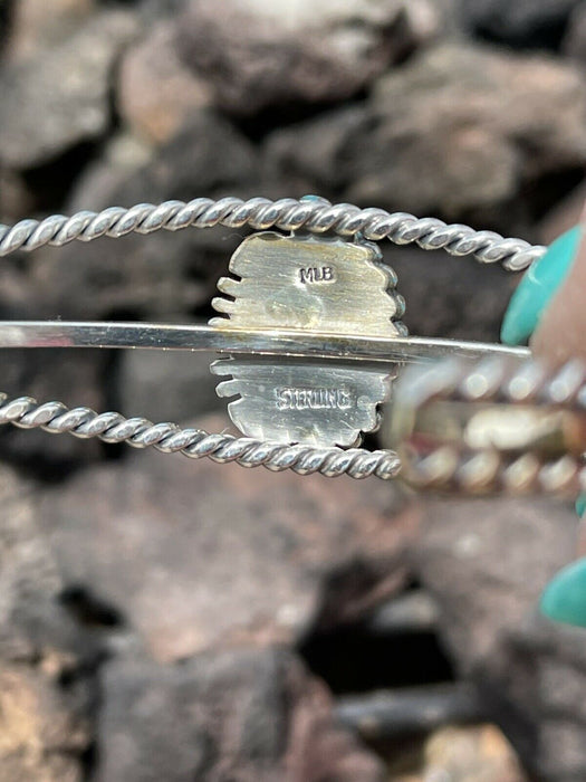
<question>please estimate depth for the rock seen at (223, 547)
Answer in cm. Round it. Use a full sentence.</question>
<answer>In camera coordinates, the rock seen at (223, 547) has a depth of 54cm.</answer>
